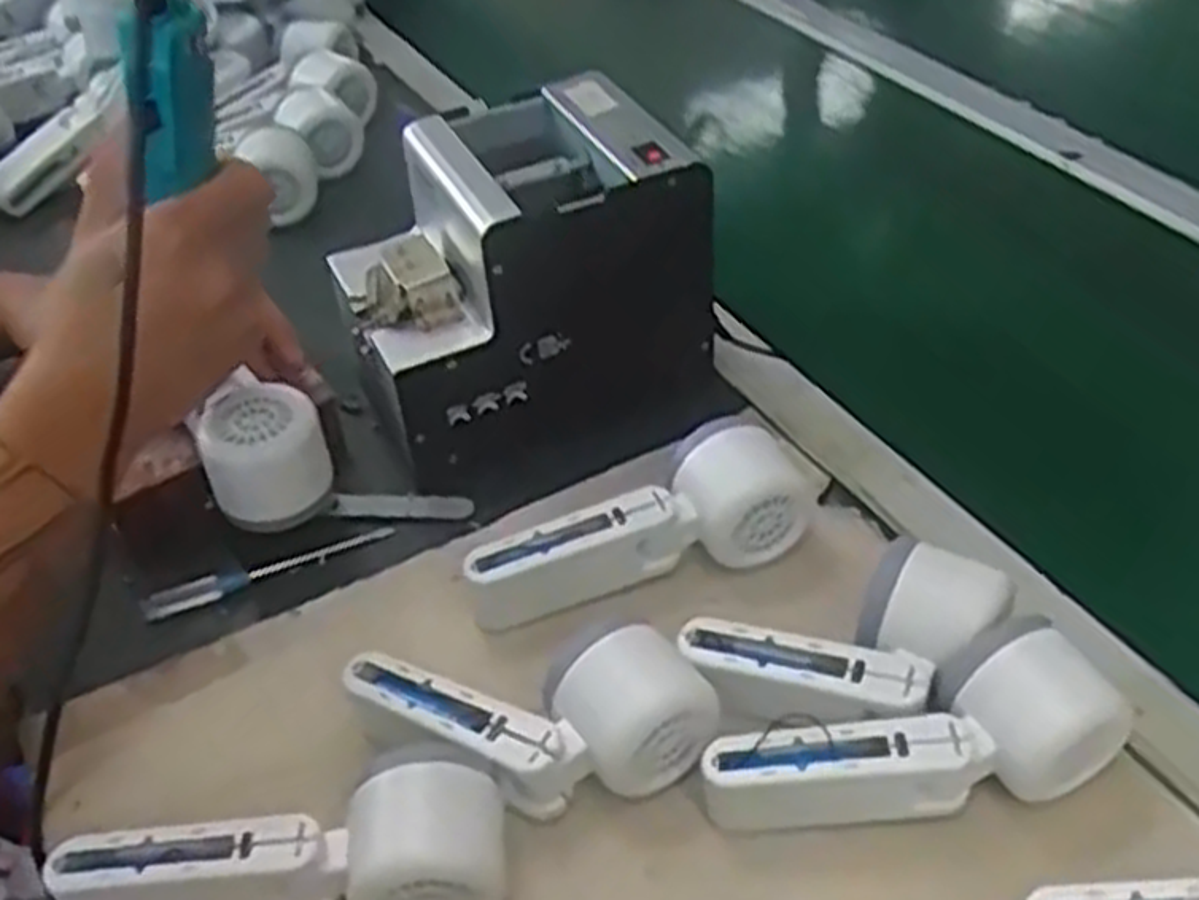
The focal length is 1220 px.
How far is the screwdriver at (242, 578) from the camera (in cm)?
61.7
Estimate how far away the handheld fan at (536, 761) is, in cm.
50.0
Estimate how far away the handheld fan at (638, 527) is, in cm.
58.4
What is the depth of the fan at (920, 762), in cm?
47.8
